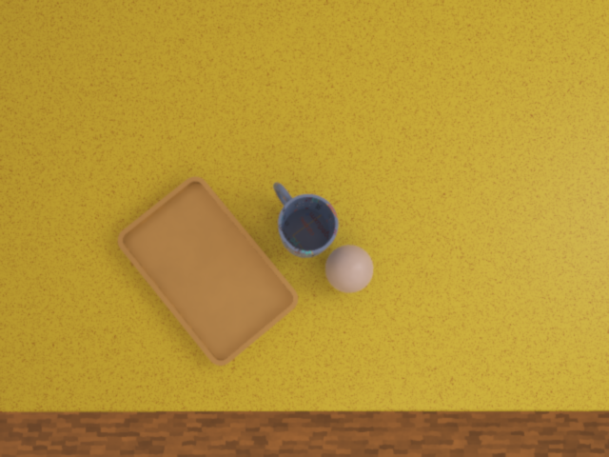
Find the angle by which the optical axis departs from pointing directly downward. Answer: 7 degrees.
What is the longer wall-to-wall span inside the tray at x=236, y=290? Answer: 224 mm.
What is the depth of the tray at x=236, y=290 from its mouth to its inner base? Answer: 18 mm.
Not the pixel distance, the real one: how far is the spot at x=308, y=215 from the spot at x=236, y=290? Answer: 149 mm.
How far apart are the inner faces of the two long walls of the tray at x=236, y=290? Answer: 137 mm.
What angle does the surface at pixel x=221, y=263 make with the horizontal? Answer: 0 degrees.
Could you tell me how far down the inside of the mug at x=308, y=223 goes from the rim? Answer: 94 mm.
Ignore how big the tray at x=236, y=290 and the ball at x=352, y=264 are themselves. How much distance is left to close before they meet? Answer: 47 mm.
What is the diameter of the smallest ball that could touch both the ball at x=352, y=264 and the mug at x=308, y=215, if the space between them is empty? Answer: 10 mm.
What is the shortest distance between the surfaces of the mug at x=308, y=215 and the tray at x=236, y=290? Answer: 28 mm.
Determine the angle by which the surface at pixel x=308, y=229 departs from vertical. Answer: 90 degrees.
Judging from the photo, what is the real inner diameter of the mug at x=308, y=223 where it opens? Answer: 71 mm.
